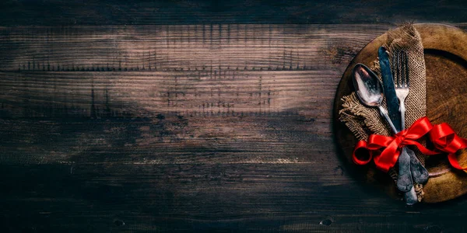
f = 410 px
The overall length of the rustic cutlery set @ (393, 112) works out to 0.228m.
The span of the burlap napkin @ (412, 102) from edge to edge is 0.106m.
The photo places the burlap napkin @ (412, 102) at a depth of 0.596m.
